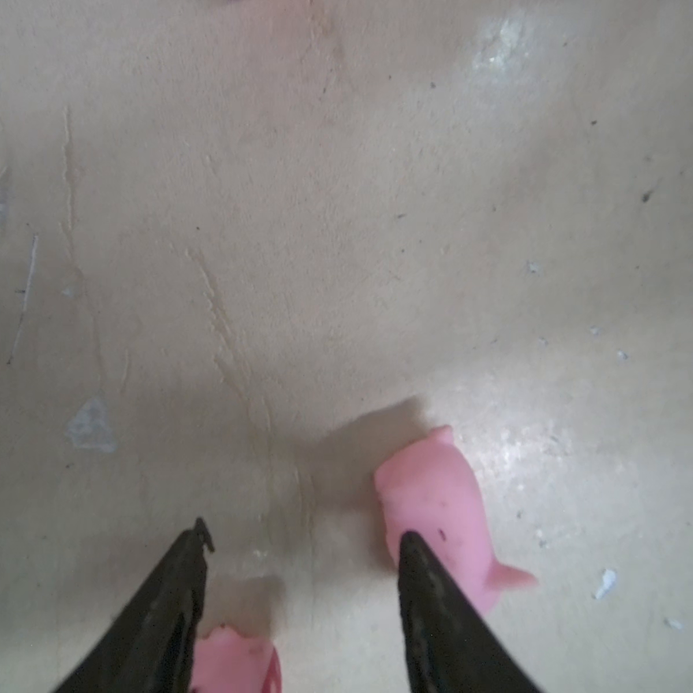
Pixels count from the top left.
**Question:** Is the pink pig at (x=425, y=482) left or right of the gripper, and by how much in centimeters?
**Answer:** 3.2 cm right.

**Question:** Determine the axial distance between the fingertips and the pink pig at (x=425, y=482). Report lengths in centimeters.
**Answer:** 1.1 cm.

